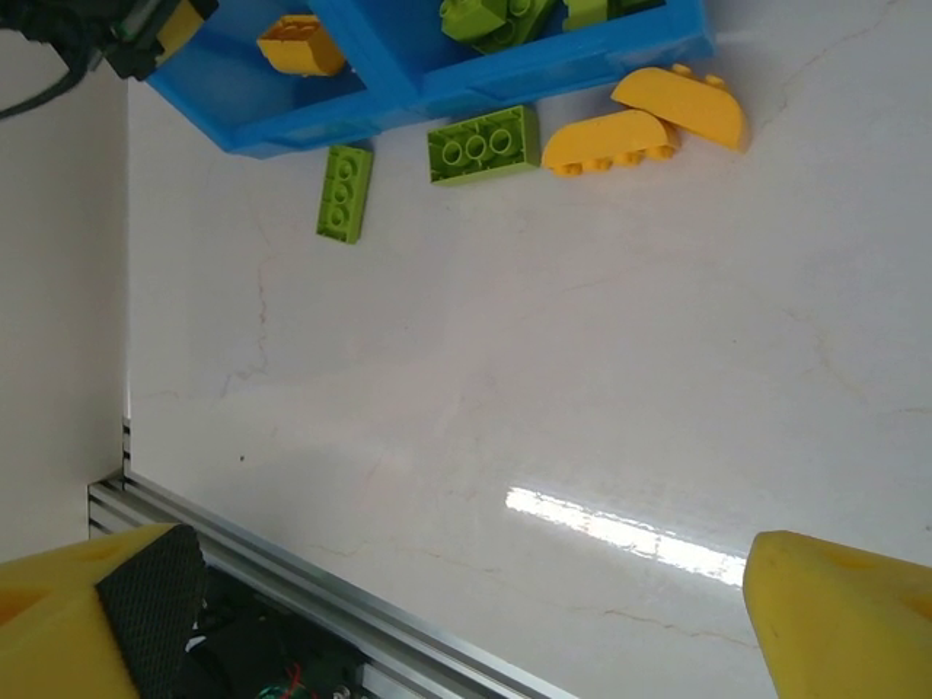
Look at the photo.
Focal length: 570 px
(1) To center the tray at [584, 57] on the gripper's axis, what sideways and vertical motion is required (centimetres)?
Solution: Right: 5.2 centimeters and up: 7.5 centimeters
(2) If the hand keeps moving straight where it points, how far until the fingertips are level with the tray at [584, 57] (centimetres)?
Solution: 22.2 centimeters
